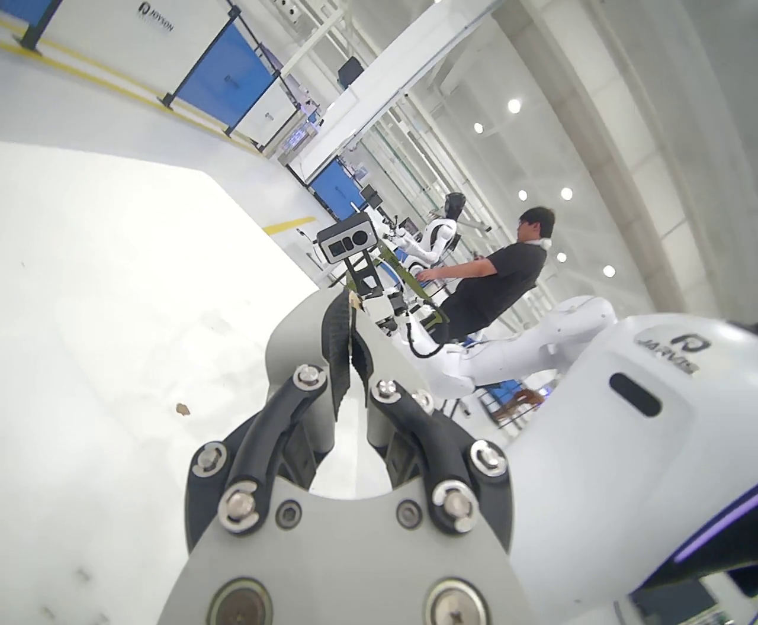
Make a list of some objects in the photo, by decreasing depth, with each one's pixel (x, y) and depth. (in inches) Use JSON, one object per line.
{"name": "blue partition panel", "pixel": [334, 186], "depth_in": 214.9}
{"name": "white partition panel", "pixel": [274, 108], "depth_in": 162.8}
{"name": "blue partition panel", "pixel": [231, 77], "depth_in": 120.5}
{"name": "white humanoid robot", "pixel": [439, 234], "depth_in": 101.6}
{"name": "white humanoid robot", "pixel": [451, 371], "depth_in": 24.9}
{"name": "white partition panel", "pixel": [141, 305], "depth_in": 11.8}

